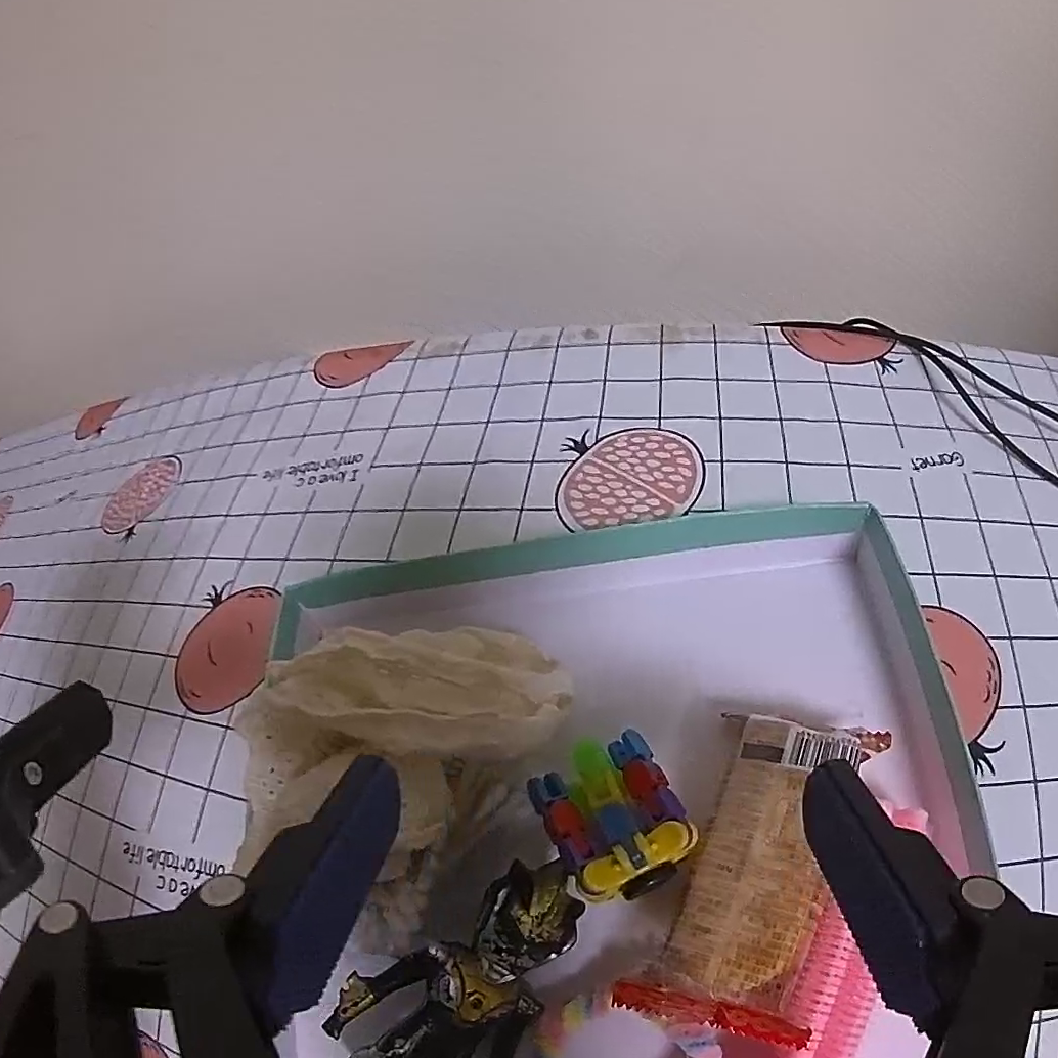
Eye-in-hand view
Left or right: which direction should I push the pink toy to widen its gap from the photo's centre line?
Answer: right
If this image were mirrored left-to-right, would the figurine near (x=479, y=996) then be to the right or left of the pink toy?
Answer: right
